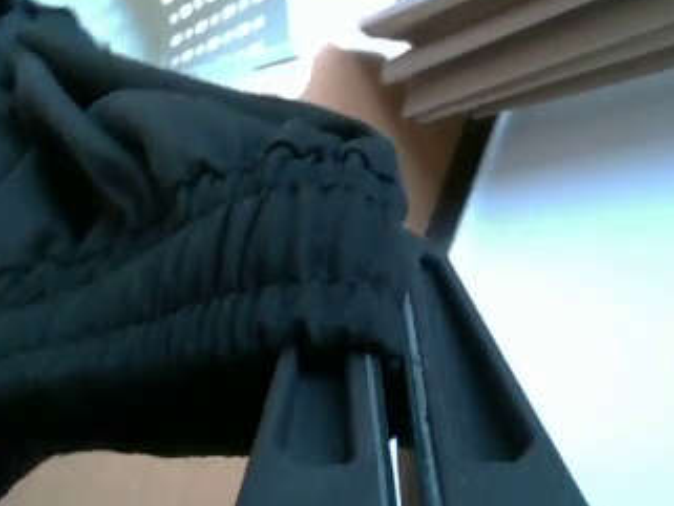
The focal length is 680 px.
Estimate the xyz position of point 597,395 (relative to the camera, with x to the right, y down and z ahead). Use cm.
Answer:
(34.2, 18.8, 89.5)

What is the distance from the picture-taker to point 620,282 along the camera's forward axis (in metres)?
0.960

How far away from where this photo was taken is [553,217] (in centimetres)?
111.1

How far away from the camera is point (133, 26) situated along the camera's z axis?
3.184 ft

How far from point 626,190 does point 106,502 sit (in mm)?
882

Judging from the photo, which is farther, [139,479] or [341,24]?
[341,24]

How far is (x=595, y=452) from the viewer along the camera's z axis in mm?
858

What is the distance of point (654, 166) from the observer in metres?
1.019

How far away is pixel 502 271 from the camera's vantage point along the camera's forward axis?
3.716ft

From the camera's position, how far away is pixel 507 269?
3.699 ft

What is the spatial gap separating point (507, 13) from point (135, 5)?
56.3 cm

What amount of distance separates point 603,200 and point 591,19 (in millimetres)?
266

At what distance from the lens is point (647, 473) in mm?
799

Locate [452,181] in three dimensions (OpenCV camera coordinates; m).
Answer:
(0.221, -0.135, 1.315)

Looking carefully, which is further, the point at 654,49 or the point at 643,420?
the point at 654,49

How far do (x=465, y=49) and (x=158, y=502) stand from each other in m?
0.863

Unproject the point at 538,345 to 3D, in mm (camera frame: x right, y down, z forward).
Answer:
(296, 137, 1004)

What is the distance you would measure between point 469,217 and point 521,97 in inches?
9.20

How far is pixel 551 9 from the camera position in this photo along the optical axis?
40.24 inches

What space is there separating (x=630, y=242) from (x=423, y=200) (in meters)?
0.415
